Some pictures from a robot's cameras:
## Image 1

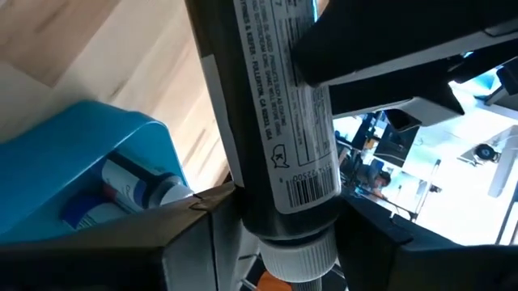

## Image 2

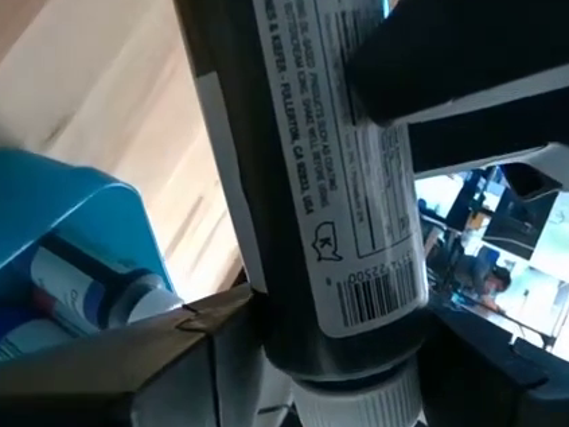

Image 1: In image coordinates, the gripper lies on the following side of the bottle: right.
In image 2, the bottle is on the left.
